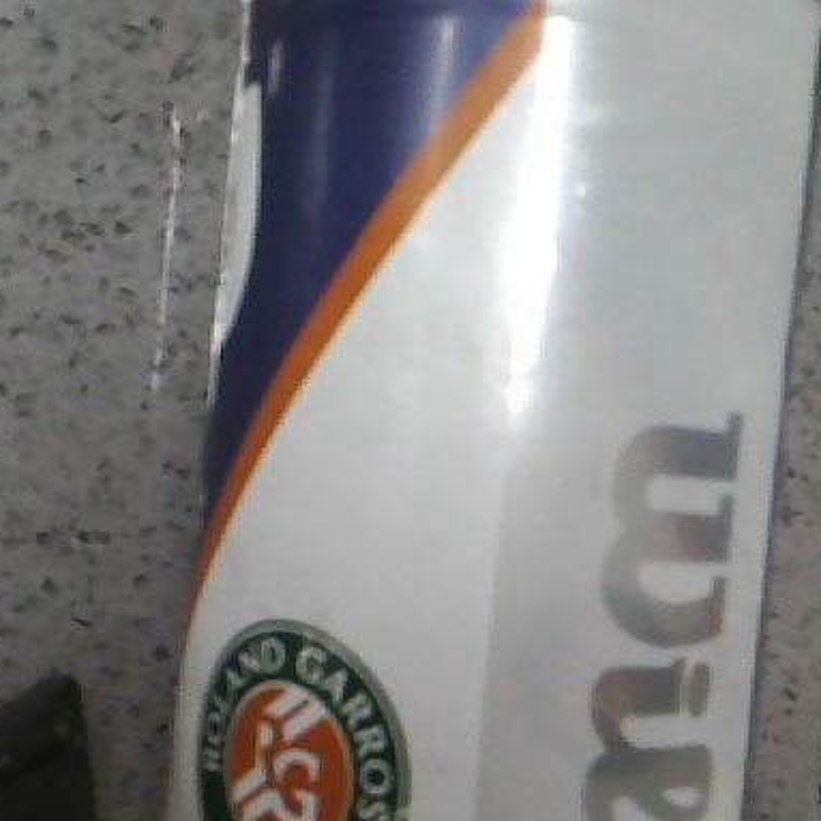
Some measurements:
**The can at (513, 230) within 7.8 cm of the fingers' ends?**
yes

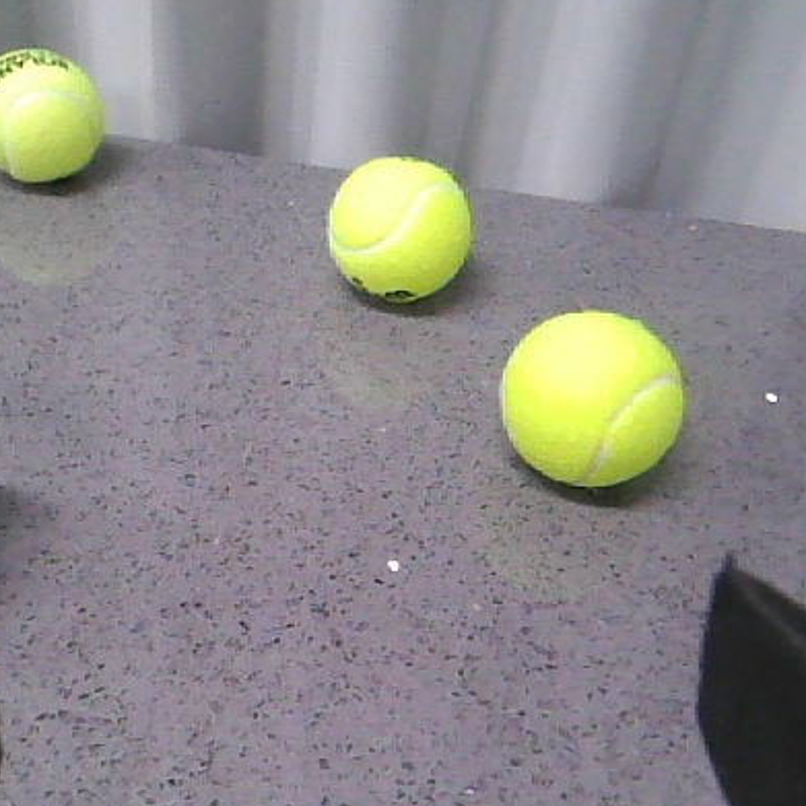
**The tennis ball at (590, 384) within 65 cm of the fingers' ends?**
yes

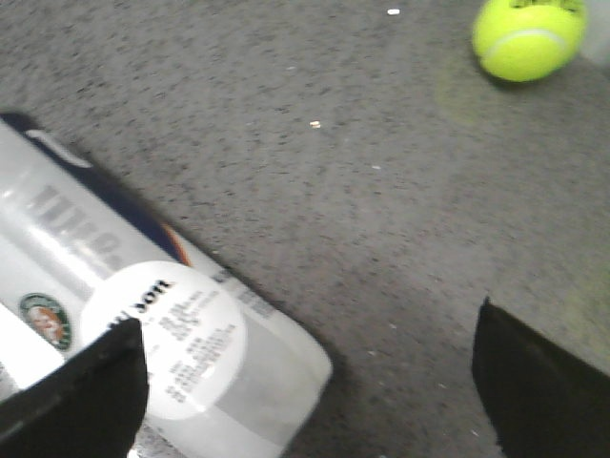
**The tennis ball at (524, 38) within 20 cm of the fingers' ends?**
no

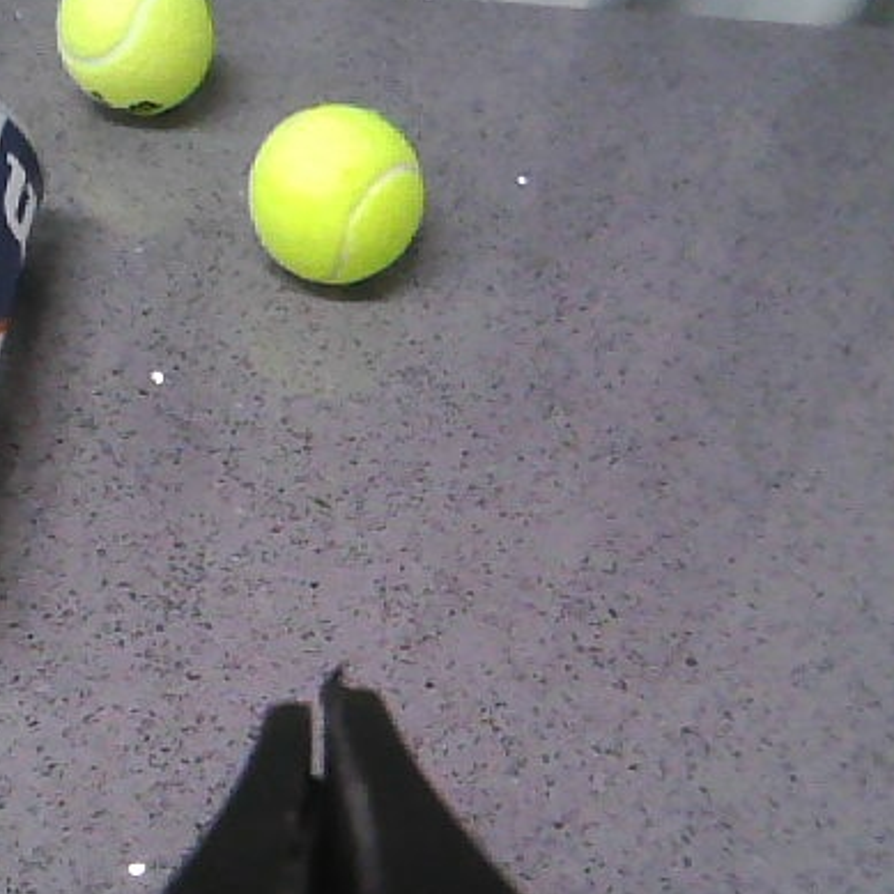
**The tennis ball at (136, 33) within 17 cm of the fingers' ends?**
no

